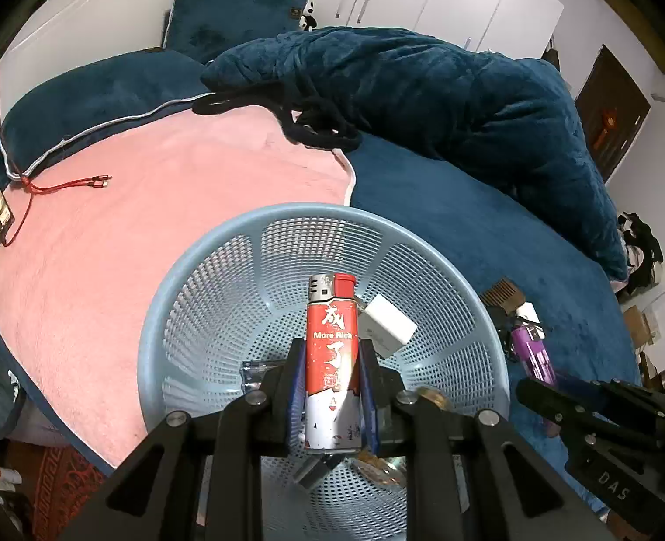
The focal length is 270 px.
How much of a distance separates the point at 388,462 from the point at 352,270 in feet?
0.574

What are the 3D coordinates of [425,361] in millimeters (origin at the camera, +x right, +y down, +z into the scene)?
(89, 87, 235)

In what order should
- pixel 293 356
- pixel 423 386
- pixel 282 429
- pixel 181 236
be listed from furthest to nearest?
pixel 181 236 → pixel 423 386 → pixel 293 356 → pixel 282 429

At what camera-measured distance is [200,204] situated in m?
0.290

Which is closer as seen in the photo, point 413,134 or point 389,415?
point 389,415

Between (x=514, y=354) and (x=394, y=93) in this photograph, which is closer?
(x=514, y=354)

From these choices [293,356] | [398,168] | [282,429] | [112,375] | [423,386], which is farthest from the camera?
[398,168]

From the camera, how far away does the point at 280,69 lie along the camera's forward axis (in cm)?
52.3

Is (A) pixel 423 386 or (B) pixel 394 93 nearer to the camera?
(A) pixel 423 386

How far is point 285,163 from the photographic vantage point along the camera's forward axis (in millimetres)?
402

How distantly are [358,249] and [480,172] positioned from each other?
1.986ft

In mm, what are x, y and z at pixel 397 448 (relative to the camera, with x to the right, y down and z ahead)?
(18, 50, 62)

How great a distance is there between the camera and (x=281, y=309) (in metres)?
0.234

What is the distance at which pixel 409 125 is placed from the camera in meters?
0.574

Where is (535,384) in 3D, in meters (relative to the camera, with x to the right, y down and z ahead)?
(0.116, 0.064, 0.111)

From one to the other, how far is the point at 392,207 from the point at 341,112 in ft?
1.188

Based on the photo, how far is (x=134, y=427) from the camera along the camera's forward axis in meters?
0.130

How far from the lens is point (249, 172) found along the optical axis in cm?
35.9

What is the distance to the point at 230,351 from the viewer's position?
0.195 metres

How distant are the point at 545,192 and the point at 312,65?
0.723 meters

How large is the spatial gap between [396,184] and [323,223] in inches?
11.91

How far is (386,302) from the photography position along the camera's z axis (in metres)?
0.223

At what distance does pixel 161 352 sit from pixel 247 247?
0.103 m
